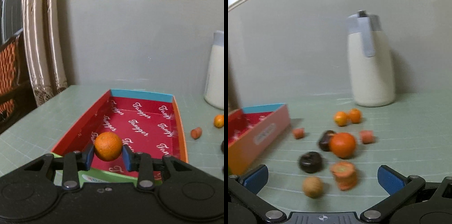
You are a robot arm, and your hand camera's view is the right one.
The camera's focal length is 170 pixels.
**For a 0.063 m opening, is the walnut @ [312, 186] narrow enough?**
yes

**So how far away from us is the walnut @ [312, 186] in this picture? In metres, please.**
It's roughly 0.186 m from the lens.

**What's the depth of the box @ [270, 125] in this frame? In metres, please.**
The box @ [270, 125] sits about 0.348 m away.

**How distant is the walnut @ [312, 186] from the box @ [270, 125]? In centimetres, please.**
20.3 cm or so.

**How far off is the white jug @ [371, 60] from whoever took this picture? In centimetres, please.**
39.1 cm or so.

